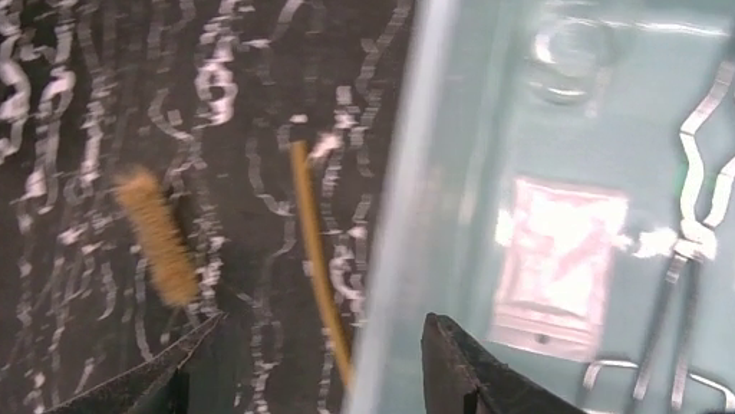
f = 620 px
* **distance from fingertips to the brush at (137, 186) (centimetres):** 29.3
